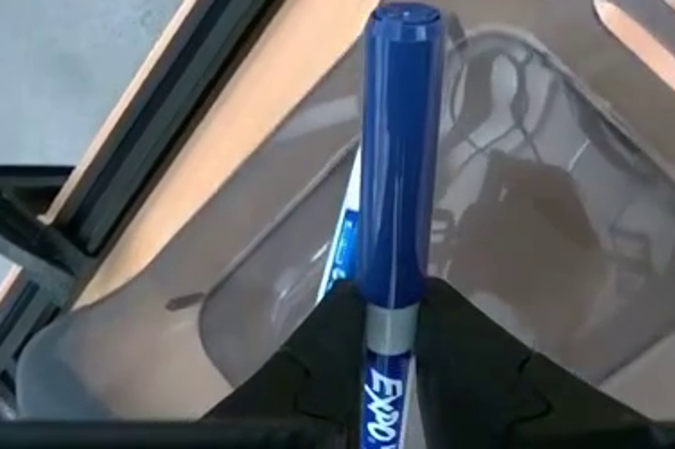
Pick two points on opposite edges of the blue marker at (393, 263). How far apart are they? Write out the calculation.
Actual size: about 1.1 cm
Edges: (357, 261), (427, 265)
Size in the image = sqrt((427 - 357)^2 + (265 - 261)^2) = 70 px
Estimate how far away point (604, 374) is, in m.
0.198
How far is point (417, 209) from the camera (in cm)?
8.7
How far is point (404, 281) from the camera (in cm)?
9.2
